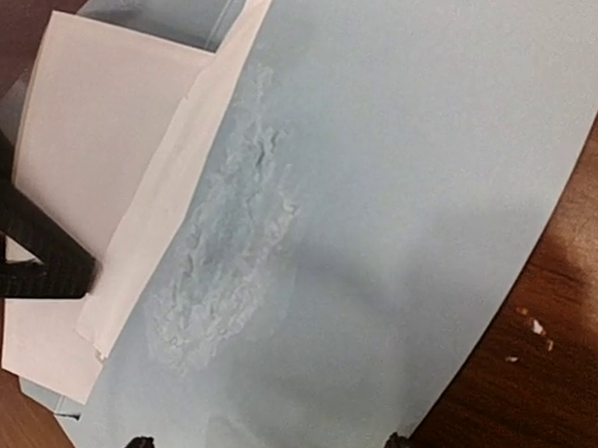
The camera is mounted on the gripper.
<question>What is the depth value of pixel [180, 171], in m?</question>
<answer>approximately 0.129 meters</answer>
<question>For this image, determine the depth of pixel [267, 282]. In m, please.</question>
<answer>approximately 0.118 meters</answer>
<question>distance camera pixel [282, 85]
In m, please.</question>
<answer>approximately 0.124 meters</answer>
